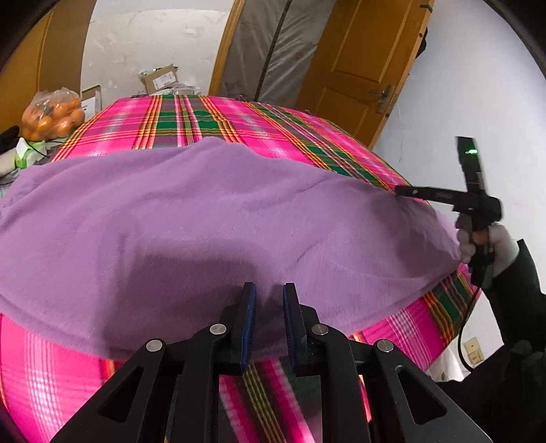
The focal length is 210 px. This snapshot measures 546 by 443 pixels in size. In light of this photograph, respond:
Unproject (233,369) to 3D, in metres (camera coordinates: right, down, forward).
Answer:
(-0.013, 0.047, 0.062)

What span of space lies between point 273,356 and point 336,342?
0.05 meters

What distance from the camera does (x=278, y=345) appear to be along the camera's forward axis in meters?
0.11

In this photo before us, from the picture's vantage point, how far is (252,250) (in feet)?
0.47

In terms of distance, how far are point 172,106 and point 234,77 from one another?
1335 millimetres

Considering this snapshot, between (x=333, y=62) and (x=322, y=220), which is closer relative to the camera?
(x=322, y=220)

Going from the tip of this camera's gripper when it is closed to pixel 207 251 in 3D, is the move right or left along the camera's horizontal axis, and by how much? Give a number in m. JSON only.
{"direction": "left", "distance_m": 0.040}

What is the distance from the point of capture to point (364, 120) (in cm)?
102.3

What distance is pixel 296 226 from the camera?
0.18 metres

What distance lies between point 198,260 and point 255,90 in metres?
1.82

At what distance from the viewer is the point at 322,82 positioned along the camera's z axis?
131.5cm

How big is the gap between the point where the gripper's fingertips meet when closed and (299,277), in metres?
0.03

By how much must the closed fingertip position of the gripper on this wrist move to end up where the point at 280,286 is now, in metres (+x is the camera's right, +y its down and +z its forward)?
(0.006, -0.002, 0.004)

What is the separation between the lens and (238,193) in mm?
181

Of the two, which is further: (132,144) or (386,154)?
(386,154)

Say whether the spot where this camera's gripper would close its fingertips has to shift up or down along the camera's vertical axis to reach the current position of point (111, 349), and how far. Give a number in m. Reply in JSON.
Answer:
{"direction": "down", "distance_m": 0.024}

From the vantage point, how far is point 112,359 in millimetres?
72

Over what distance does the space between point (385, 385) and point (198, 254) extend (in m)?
0.12

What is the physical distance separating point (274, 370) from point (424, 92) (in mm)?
1346

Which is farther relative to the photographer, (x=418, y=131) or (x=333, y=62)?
(x=333, y=62)

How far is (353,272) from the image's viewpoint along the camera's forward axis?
16.4 cm

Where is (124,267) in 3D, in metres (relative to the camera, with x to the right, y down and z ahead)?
(-0.086, 0.019, 0.102)

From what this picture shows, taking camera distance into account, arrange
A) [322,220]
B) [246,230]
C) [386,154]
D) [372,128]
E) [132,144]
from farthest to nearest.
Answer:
[386,154], [372,128], [132,144], [322,220], [246,230]

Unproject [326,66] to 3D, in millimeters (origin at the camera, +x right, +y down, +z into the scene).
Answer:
(424, -1323, 1239)

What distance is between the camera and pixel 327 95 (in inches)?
51.15

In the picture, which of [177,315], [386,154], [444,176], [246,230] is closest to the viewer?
[177,315]

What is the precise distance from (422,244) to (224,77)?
1.73 meters
